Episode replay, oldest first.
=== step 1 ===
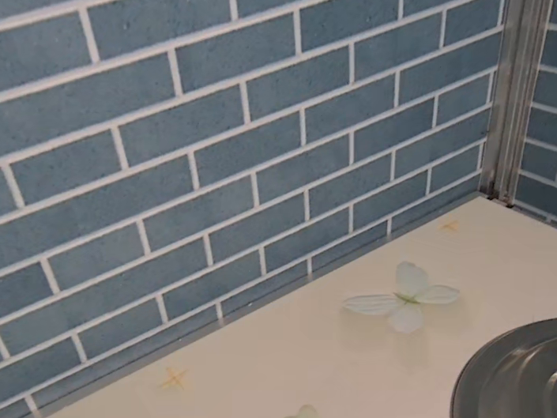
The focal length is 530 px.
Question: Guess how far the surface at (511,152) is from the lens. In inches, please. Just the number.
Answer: 27.7

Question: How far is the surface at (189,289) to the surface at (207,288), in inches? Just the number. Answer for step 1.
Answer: 0.8

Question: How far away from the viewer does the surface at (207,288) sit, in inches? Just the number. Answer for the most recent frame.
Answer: 21.6

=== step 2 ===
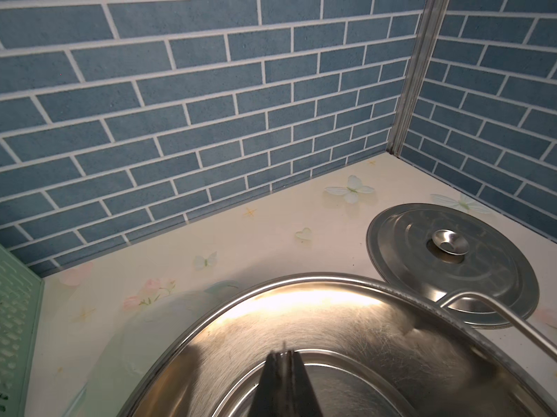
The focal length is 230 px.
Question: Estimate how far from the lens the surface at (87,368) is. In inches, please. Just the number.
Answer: 12.1

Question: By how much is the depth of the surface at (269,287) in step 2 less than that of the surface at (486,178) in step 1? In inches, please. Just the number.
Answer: 21.5

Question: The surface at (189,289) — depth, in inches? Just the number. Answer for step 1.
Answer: 21.1

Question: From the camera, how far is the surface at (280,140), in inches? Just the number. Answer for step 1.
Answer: 21.2

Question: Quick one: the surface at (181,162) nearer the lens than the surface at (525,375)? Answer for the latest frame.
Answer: no

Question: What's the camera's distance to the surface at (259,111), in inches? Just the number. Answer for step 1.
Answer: 20.2

